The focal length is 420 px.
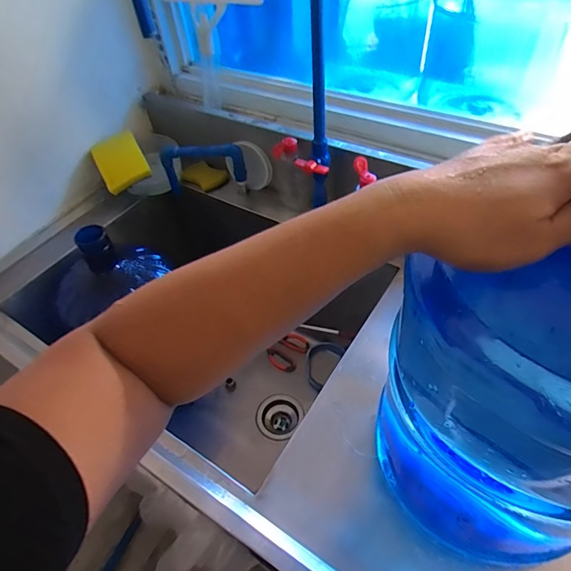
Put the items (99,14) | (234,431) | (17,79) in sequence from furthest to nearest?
(234,431) → (99,14) → (17,79)

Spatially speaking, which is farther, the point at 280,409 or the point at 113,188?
the point at 280,409

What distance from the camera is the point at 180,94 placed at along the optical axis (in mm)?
1037

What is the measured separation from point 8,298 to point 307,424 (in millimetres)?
592

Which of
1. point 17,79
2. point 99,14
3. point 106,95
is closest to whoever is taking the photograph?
point 17,79

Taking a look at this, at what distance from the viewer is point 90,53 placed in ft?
2.74

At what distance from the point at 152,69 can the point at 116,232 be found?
18.41 inches

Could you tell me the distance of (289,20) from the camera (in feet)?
3.60

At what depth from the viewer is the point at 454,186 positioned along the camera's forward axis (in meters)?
0.22

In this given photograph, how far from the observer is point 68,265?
818 millimetres

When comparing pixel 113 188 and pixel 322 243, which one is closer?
pixel 322 243

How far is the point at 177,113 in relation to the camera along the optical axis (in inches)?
40.59

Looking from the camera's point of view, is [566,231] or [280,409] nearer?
[566,231]

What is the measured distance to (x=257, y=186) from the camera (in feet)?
3.08

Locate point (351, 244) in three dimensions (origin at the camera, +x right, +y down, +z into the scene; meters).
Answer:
(0.036, -0.023, 0.230)

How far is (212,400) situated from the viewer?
1.07 metres

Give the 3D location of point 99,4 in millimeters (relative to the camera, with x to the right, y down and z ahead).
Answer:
(-361, -545, 813)

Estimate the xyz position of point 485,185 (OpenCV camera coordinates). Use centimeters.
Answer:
(10.5, -5.2, 21.9)

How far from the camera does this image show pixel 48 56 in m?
0.69

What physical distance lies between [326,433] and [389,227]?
1.365ft

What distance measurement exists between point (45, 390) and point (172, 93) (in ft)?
3.17

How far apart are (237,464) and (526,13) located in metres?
1.11

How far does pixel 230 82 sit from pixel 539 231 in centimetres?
84.9
